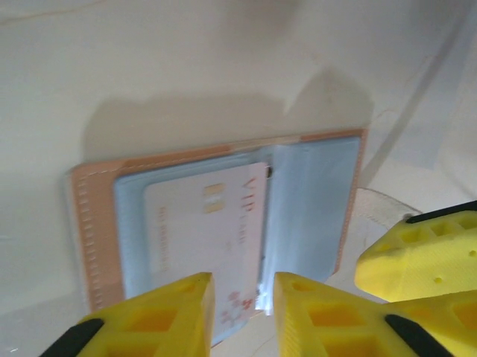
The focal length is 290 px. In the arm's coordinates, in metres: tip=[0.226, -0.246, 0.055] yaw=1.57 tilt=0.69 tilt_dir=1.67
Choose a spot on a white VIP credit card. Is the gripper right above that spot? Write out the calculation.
White VIP credit card: pixel (204, 219)
Going straight down, the gripper lands at: (196, 246)
Gap right in the picture ≈ 0.004 m
Gap up in the picture ≈ 0.011 m
Picture right, in the arm's axes = (cos(yaw), sin(yaw)) = (cos(1.57), sin(1.57)) = (0.001, 1.000)
Picture up, in the arm's axes = (-sin(yaw), cos(yaw)) = (-1.000, 0.001)
Move = gap right * picture right + gap up * picture up = 0.004 * (0.001, 1.000) + 0.011 * (-1.000, 0.001) = (-0.011, 0.004) m
Target = tip + move = (0.226, -0.246) + (-0.011, 0.004) = (0.215, -0.242) m
Distance to move = sqrt((-0.011)^2 + 0.004^2) = 0.012 m
Lined up (within 0.02 m)? 0.012 < 0.02, so yes
